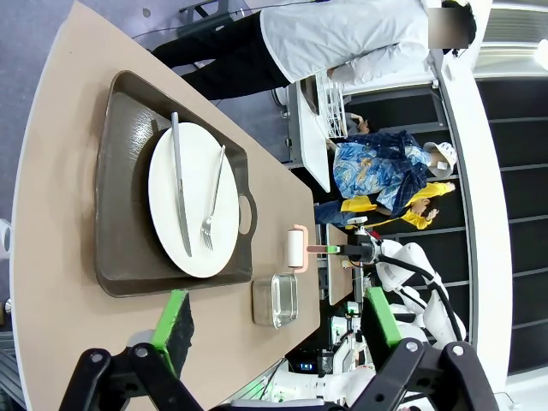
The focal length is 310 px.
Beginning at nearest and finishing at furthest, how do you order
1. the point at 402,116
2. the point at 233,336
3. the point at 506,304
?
the point at 233,336, the point at 506,304, the point at 402,116

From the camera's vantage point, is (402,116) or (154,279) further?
(402,116)

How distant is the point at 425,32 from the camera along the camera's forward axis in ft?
2.929

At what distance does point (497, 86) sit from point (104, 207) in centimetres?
542.3

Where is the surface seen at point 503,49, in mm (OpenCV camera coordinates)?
(3605, -2509, 3413)

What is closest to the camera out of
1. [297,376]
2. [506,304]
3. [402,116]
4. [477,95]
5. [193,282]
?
[193,282]

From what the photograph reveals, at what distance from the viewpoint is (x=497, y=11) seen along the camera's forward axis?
2.757 m

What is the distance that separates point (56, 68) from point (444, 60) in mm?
5103

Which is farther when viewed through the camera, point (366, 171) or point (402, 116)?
point (402, 116)

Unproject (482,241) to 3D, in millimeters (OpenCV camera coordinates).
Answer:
(2934, 433, 3662)

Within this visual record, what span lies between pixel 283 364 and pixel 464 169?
13.430ft

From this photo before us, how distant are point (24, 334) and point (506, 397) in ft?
16.907

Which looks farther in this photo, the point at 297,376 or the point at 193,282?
the point at 297,376

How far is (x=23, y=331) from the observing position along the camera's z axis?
0.212 metres

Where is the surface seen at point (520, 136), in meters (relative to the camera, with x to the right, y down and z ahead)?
(3.699, -1.099, 3.517)

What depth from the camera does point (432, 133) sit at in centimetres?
450.3

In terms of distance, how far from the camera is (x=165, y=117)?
46.4cm

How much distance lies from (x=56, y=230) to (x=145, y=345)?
0.253 meters

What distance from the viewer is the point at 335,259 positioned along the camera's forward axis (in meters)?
2.276

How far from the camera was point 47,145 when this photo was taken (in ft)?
0.866

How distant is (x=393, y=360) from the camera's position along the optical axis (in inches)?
3.38

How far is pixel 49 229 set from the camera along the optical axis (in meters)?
0.262

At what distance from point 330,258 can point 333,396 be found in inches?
47.65
